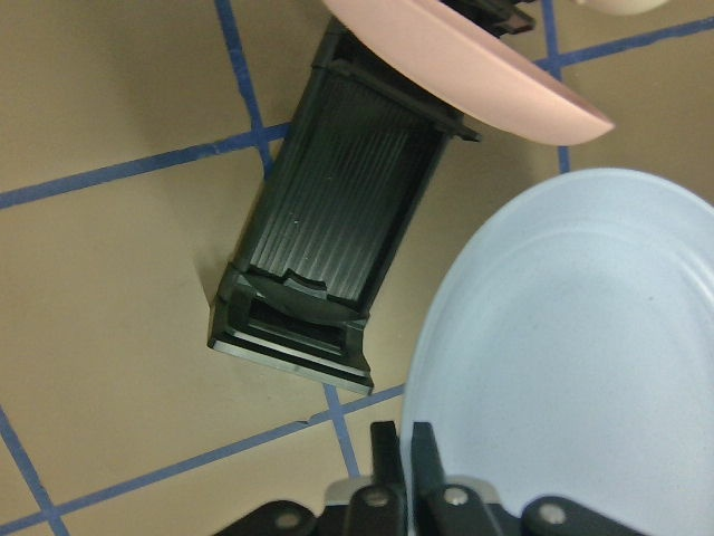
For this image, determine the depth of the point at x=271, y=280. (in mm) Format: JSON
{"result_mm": 397}
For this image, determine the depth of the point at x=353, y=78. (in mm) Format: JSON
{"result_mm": 367}
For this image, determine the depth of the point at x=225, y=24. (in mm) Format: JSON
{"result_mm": 376}
